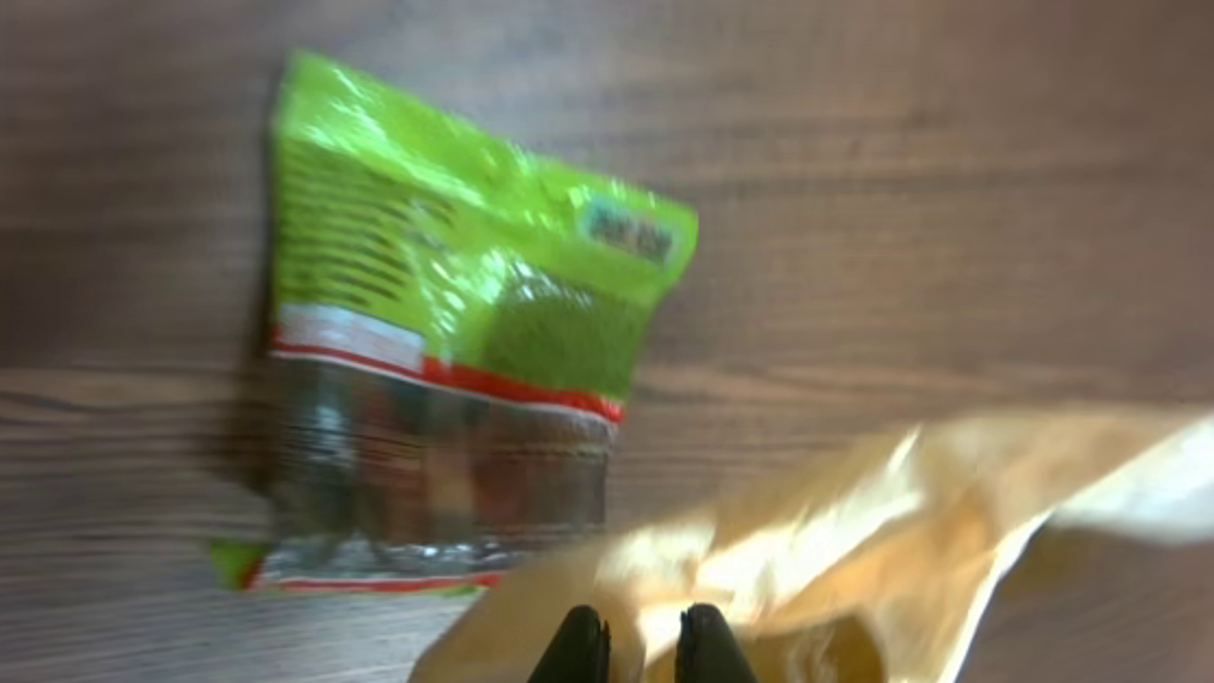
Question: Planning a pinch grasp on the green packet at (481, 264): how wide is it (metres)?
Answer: 0.126 m.

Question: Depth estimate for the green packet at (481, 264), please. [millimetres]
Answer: 231 mm.

